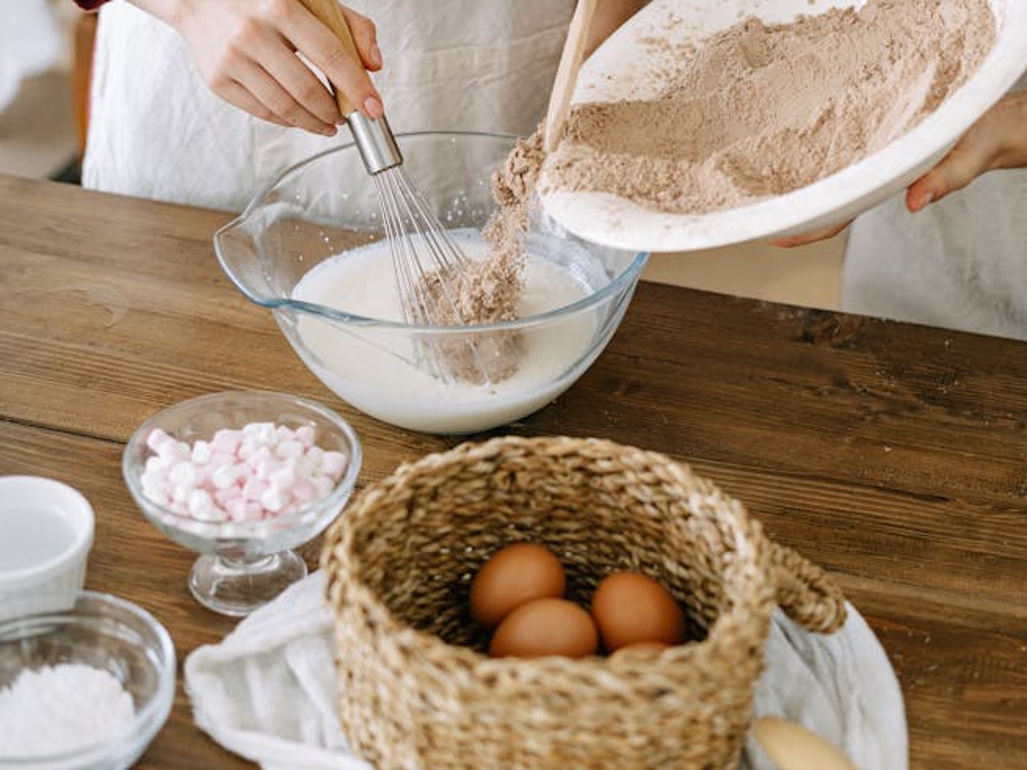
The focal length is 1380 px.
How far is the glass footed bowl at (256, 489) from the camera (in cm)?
93.3
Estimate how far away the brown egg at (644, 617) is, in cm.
79.7
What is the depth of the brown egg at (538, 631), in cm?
77.6
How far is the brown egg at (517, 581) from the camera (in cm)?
81.9
